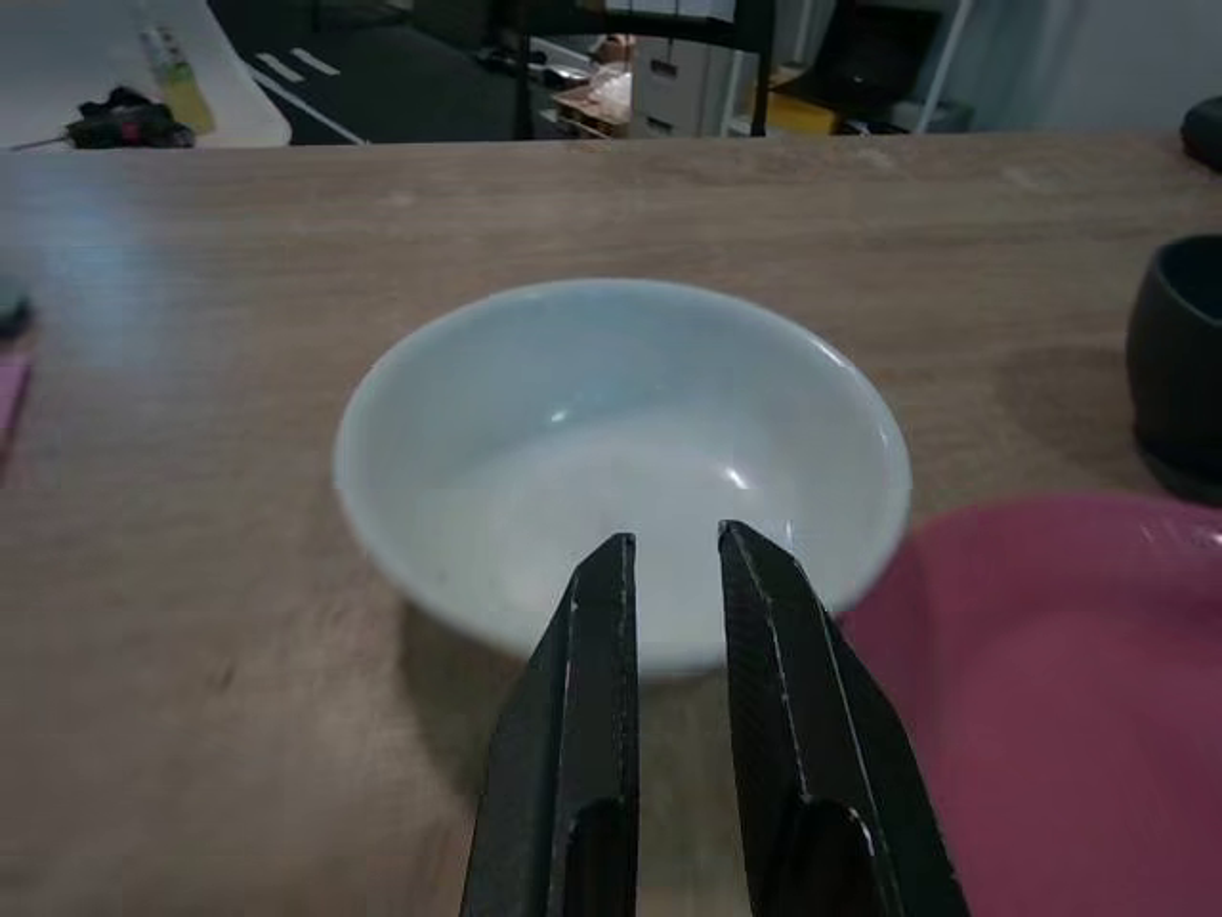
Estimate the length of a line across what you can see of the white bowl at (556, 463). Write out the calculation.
Actual span ≈ 14.8 cm
Opposite edges: (341, 429), (905, 518)
Apparent span = √((905 − 341)² + (518 − 429)²) = 571 px
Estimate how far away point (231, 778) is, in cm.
18.5
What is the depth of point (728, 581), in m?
0.102
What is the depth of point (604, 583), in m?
0.091
